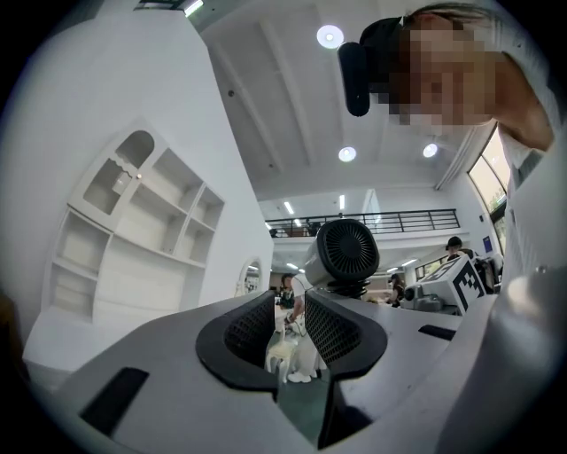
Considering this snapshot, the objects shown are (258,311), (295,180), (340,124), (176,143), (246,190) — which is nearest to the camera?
(258,311)

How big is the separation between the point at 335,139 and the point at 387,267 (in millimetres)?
6296

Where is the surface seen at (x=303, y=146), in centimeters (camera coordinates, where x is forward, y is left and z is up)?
(489.3, -65.9, 318.4)

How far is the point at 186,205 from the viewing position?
0.921 metres

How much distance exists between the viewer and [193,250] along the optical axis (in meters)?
1.071

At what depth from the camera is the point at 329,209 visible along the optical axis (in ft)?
19.727

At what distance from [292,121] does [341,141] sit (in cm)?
197.9

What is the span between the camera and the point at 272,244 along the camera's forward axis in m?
2.836

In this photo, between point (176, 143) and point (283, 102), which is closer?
point (176, 143)

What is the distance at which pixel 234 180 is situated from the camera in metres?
1.731

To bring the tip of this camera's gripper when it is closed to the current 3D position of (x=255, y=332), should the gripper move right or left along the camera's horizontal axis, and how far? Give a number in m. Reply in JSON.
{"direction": "left", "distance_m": 0.031}

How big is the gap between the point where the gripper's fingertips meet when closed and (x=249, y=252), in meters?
2.012

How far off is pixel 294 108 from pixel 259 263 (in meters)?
4.798

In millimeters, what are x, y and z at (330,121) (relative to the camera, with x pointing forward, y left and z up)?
(3859, -1500, 3672)

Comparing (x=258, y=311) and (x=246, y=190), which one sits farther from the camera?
(x=246, y=190)

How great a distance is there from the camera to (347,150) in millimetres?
3723

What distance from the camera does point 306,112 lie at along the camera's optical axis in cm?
371.9

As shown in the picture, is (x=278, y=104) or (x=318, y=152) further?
(x=318, y=152)

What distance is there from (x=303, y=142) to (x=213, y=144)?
4.376 metres

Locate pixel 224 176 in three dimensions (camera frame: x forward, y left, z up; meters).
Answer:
(1.541, 0.782, 0.620)

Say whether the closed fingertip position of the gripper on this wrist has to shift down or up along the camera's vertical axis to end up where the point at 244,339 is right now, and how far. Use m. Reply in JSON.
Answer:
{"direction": "down", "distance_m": 0.019}

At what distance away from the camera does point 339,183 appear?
5.194 metres

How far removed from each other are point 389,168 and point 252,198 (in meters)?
5.944

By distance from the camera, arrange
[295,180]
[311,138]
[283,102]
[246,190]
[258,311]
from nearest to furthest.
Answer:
[258,311], [246,190], [283,102], [311,138], [295,180]

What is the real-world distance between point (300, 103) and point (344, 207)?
4.512 m

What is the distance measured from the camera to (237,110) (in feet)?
12.226

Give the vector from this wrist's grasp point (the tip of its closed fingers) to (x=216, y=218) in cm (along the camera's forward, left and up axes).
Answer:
(104.9, 65.9, 12.4)
